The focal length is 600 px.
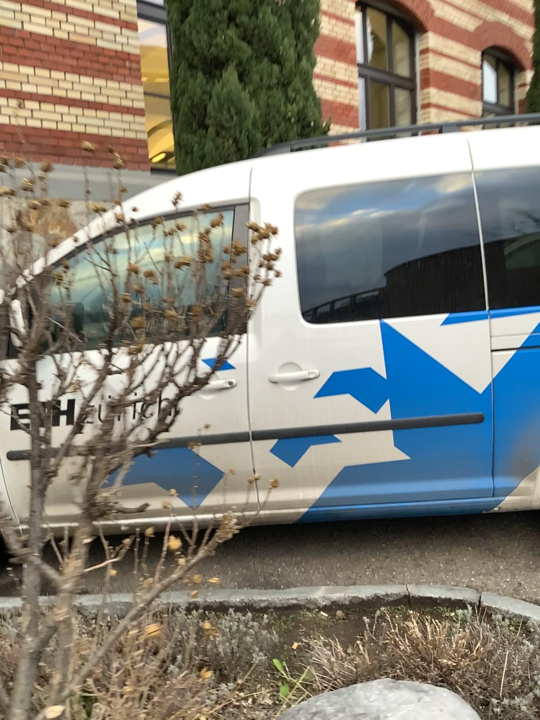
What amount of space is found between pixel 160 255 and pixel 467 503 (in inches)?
69.0

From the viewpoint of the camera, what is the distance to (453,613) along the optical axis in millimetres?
2068

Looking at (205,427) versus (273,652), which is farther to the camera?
(205,427)

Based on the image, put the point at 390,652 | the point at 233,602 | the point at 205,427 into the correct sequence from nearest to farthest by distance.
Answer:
the point at 390,652 < the point at 233,602 < the point at 205,427

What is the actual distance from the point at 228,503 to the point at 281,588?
4.03 ft

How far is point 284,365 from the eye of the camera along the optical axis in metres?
2.32

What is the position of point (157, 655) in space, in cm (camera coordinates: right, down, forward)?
(-29, 78, 155)

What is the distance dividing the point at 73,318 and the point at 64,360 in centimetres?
28

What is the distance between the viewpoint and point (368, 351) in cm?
231

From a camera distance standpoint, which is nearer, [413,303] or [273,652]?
[273,652]

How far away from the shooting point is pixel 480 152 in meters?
2.34

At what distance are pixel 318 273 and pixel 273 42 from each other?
2867mm

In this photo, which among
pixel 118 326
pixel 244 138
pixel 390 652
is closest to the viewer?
pixel 118 326

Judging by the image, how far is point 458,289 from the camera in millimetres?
2297

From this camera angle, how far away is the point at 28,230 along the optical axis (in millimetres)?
1056

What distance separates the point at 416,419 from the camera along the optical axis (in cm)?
233

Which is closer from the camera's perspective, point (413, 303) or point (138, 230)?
point (138, 230)

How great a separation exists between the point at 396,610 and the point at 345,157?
1.71 m

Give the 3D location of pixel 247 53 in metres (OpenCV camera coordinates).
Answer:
(-0.16, -2.18, 4.36)

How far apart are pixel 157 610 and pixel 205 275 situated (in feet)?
4.06

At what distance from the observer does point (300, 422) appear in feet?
7.70

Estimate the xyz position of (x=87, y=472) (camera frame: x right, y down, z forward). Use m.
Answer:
(-0.36, 0.24, 1.20)

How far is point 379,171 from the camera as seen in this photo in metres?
2.35
